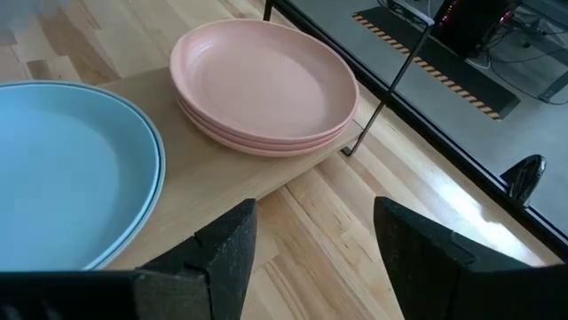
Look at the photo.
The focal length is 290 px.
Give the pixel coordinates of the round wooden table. I don't see a round wooden table.
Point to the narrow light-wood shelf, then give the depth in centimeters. x=222, y=173, 26.8 cm
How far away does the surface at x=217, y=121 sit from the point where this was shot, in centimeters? 24.4 cm
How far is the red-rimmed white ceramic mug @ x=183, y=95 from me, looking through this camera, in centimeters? I can't tell, because I don't see any red-rimmed white ceramic mug.
